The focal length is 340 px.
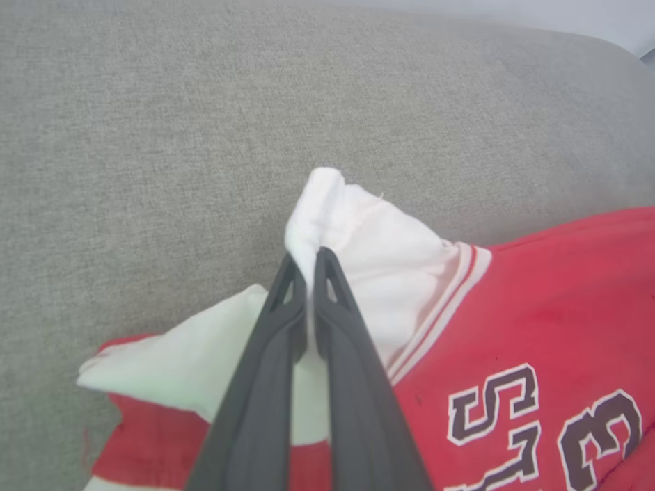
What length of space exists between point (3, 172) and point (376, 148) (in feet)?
0.65

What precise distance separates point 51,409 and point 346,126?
205mm

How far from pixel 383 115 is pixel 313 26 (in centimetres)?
9.3

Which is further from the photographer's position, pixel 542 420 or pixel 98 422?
pixel 542 420

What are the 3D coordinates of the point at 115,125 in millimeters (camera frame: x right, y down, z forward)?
(-111, -63, 172)

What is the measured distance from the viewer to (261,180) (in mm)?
186

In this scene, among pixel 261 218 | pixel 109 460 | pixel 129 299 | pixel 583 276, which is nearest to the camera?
pixel 109 460

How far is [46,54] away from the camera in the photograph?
0.18 m

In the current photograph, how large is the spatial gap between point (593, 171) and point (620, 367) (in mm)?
166

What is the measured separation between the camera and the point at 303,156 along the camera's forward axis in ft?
0.66

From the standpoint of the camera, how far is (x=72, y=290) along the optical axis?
0.464 feet

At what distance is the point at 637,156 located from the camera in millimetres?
333

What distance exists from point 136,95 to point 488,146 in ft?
0.79

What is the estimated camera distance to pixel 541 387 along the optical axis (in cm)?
19.7

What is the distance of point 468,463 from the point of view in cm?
16.7

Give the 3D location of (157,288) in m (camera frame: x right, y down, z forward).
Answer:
(-0.076, 0.019, 0.152)

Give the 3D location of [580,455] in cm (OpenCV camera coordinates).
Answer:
(14.3, 12.0, 19.2)

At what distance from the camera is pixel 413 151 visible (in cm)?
23.0

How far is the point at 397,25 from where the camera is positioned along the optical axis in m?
0.29

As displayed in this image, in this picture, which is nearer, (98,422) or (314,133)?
(98,422)

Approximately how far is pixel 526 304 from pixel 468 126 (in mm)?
140

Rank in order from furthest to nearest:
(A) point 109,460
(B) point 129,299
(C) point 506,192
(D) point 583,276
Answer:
(C) point 506,192 → (D) point 583,276 → (B) point 129,299 → (A) point 109,460
